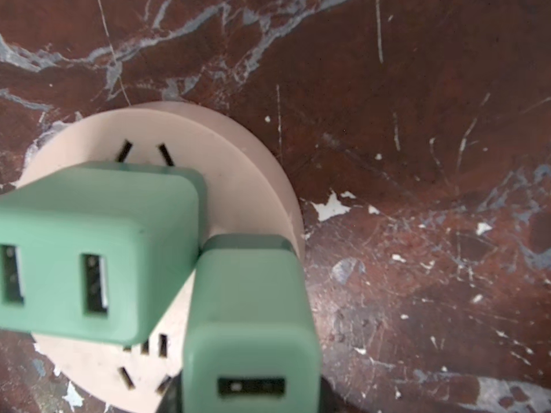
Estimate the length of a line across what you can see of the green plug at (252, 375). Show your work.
Real span ≈ 2.5 cm
Endpoints: (182, 375), (320, 375)
Span in the image = 320 − 182 = 138 px
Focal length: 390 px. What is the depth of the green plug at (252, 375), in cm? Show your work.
Distance from the camera = focal length × real span ÷ span in the image = 390 × 2.5 ÷ 138 = 7.1 cm
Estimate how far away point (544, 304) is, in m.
0.137
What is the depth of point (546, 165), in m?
0.128
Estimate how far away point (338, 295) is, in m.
0.149
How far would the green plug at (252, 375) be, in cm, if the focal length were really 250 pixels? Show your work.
Distance from the camera = focal length × real span ÷ span in the image = 250 × 2.5 ÷ 138 = 4.5 cm
